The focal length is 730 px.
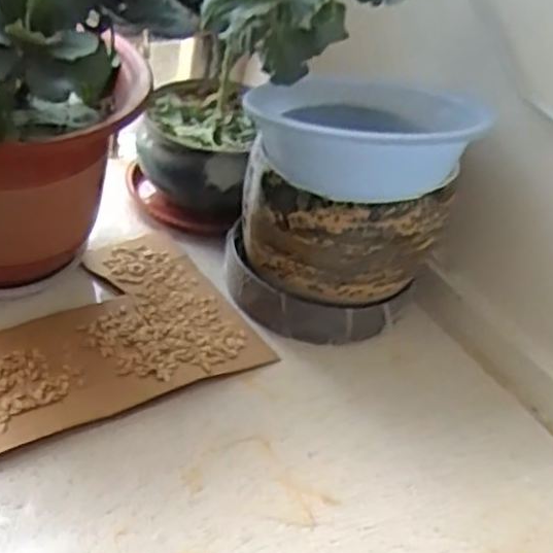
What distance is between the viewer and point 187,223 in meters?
0.944

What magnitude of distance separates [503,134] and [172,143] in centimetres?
36.2

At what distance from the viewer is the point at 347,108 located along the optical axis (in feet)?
2.867

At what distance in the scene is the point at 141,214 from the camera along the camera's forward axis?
967mm

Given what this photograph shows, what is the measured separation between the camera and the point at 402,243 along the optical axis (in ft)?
2.494

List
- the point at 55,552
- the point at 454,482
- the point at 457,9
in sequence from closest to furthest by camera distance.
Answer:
the point at 55,552, the point at 454,482, the point at 457,9

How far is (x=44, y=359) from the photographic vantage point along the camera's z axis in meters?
0.713

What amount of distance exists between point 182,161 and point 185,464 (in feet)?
1.314

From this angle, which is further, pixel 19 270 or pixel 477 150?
pixel 477 150

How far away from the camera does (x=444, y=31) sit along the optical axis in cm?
80.6

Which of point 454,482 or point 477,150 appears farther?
point 477,150

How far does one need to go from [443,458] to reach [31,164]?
1.569 ft

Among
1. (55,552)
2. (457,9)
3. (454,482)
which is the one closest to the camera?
(55,552)

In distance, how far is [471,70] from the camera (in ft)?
2.708

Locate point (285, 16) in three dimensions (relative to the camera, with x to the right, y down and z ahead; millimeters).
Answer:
(3, -242, 749)

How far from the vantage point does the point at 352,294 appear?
79.6 centimetres

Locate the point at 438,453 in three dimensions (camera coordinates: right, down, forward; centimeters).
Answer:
(15.5, 17.6, 73.1)

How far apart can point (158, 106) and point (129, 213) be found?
0.449 feet

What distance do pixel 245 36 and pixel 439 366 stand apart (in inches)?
16.07

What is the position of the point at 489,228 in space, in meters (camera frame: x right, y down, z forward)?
(0.223, -0.046, 0.852)

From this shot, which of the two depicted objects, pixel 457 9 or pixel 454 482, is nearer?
pixel 454 482

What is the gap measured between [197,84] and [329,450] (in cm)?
55.4

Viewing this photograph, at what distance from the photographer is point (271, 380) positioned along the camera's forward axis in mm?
767
